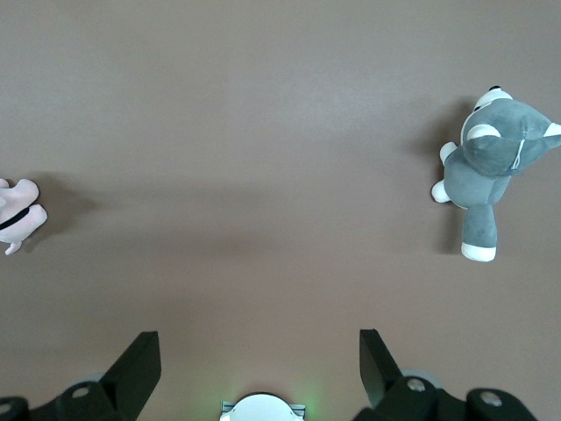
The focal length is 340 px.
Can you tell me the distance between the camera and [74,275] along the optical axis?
2.220 ft

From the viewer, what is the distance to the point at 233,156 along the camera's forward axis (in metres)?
0.628

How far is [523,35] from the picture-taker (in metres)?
0.582

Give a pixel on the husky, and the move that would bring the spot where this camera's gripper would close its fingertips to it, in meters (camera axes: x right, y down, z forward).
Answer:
[493, 171], offset (0.333, -0.122, 0.351)

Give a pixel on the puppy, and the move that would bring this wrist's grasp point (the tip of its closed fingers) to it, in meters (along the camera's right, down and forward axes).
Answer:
(17, 215), offset (-0.459, -0.054, 0.432)

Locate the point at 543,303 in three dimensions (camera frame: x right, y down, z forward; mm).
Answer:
(533, 188, 685)

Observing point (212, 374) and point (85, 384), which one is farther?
point (212, 374)

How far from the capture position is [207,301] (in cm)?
68.7

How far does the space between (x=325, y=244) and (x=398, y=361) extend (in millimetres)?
307

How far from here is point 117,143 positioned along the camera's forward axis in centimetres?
62.3

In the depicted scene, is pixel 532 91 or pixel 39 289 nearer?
pixel 532 91

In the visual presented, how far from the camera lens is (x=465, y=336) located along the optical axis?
0.702m

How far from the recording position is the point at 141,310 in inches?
27.23

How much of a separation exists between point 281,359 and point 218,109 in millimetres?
520

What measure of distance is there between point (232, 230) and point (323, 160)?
0.217 metres

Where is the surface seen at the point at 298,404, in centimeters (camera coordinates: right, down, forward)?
(3.5, 42.2, 73.8)

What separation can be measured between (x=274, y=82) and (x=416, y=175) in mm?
312

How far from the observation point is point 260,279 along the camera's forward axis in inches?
26.66

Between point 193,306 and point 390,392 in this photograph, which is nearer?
point 390,392
